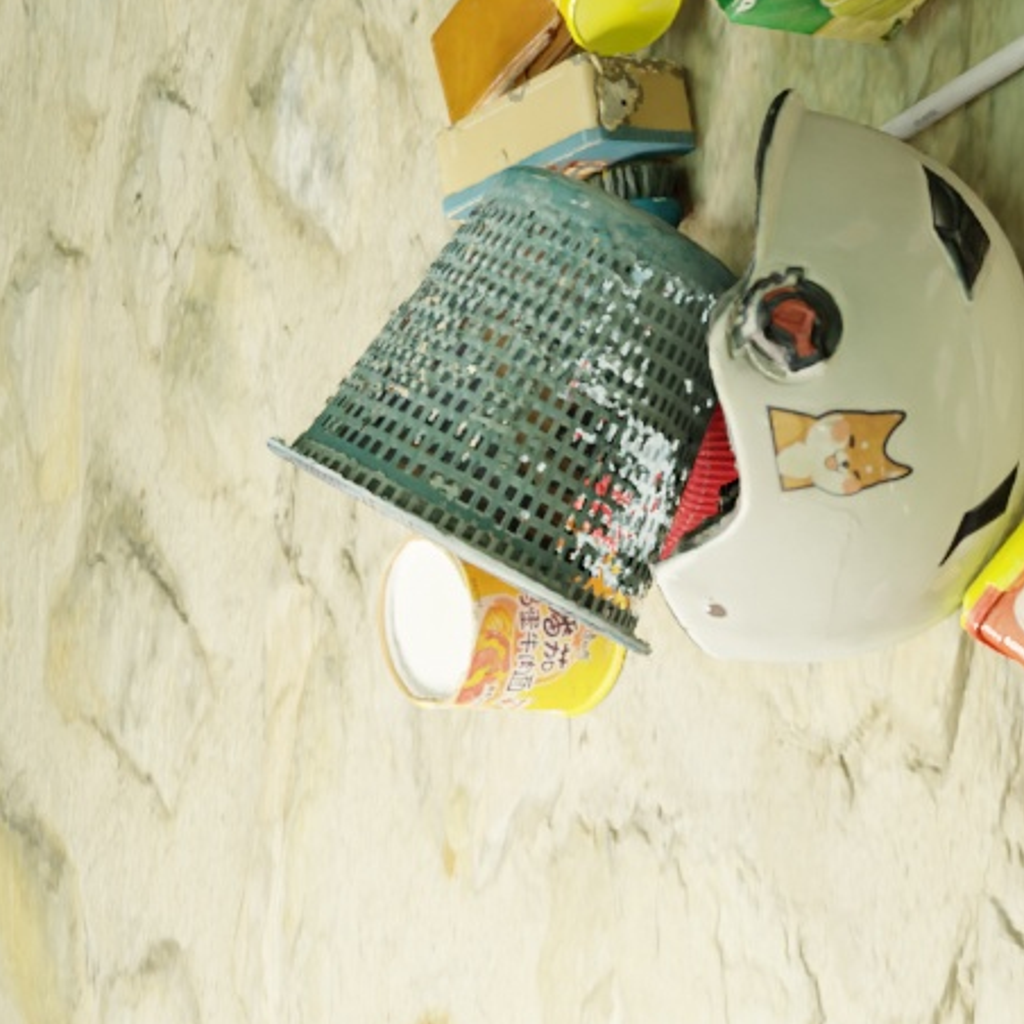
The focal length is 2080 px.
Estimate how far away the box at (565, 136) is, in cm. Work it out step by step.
Opposite edges: (437, 157), (690, 89)
Physical size ≈ 16.0 cm
Size in pixels = sqrt((690 - 437)^2 + (157 - 89)^2) = 262 px
Distance = focal length * physical size / size in pixels = 2080 * 16.0 / 262 = 127.0 cm
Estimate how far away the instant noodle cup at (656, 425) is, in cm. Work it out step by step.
Opposite edges: (642, 276), (623, 600)
Physical size ≈ 18.7 cm
Size in pixels = sqrt((642 - 623)^2 + (600 - 276)^2) = 325 px
Distance = focal length * physical size / size in pixels = 2080 * 18.7 / 325 = 119.7 cm
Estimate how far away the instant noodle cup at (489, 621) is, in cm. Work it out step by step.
Opposite edges: (383, 575), (608, 695)
Physical size ≈ 15.9 cm
Size in pixels = sqrt((608 - 383)^2 + (695 - 575)^2) = 255 px
Distance = focal length * physical size / size in pixels = 2080 * 15.9 / 255 = 129.7 cm
